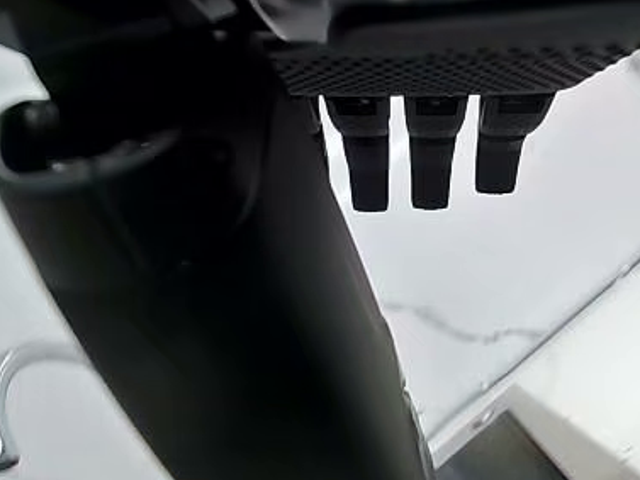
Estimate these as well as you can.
Estimate the true distance between the point at column 542, row 273 and the point at column 455, row 206. Give it in inches. Round it. 5 inches
Is the point at column 58, row 38 nearer to the camera than the point at column 459, row 200, or the other way round? the point at column 58, row 38
Can you tell how far the point at column 263, row 251 is from the camera? Give it in inches. Round it. 2 inches
How far does the point at column 542, row 273 lie from the point of view of this shot? Give it in inches. Round it. 22 inches
